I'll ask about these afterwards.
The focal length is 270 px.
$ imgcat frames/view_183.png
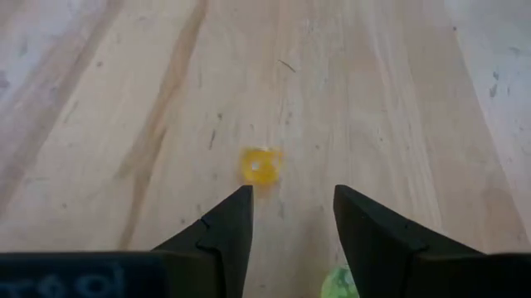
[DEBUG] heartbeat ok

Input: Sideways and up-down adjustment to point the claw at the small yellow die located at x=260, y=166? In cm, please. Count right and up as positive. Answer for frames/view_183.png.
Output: -1.3, 0.4
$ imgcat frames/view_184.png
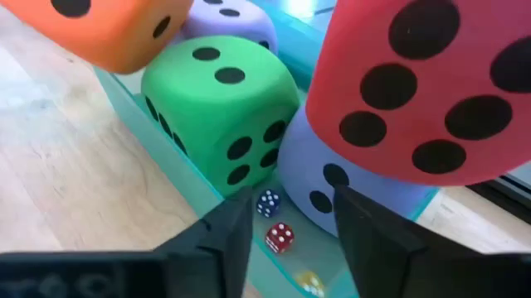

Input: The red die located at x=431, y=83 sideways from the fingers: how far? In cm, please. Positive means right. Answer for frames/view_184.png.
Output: 4.1
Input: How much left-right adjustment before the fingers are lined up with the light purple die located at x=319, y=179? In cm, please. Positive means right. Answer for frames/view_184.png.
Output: 2.0
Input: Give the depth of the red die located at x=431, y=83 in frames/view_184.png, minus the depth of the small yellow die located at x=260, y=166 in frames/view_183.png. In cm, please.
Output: -4.4
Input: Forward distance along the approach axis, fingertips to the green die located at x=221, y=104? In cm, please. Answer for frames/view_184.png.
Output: 3.9
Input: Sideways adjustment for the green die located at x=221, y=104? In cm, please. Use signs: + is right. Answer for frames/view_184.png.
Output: -3.3
